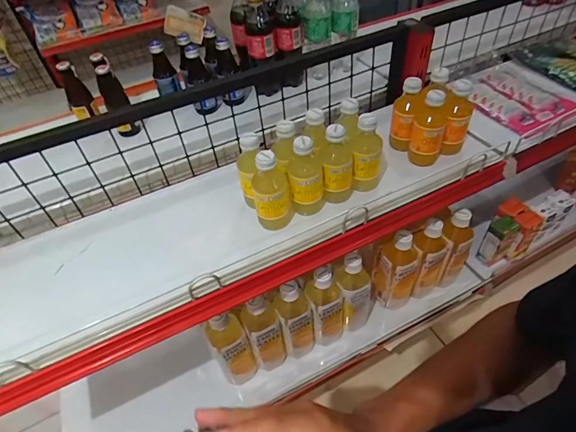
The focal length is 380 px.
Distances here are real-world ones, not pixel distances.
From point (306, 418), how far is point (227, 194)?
0.395 metres

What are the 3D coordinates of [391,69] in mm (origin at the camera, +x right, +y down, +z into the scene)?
(226, -319, 825)

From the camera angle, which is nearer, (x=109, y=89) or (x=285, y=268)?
(x=285, y=268)

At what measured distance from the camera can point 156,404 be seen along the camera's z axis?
2.352 feet

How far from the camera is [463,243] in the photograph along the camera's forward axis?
0.720m

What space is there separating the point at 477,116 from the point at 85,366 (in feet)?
2.499

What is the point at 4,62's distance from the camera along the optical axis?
1.748 meters

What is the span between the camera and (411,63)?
0.820 meters

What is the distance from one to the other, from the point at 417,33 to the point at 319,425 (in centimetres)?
70.9

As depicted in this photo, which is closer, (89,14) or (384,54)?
(384,54)

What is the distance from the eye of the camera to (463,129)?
62.6 centimetres

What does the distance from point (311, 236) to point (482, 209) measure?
2.186 ft

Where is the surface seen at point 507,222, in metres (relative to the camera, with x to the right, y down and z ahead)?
(0.458, 0.014, 0.791)

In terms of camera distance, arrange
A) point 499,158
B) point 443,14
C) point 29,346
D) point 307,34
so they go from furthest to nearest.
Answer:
point 307,34, point 443,14, point 499,158, point 29,346

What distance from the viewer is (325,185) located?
588mm

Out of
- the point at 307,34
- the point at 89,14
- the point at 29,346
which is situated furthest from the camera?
the point at 89,14

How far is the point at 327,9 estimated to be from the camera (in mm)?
779

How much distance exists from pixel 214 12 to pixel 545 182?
71.96 inches

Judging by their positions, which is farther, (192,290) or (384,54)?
(384,54)

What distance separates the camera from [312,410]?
33.3 cm

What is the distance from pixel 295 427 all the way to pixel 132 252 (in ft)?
1.262

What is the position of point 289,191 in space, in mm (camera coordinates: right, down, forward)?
(2, -36, 566)

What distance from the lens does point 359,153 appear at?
1.870 feet
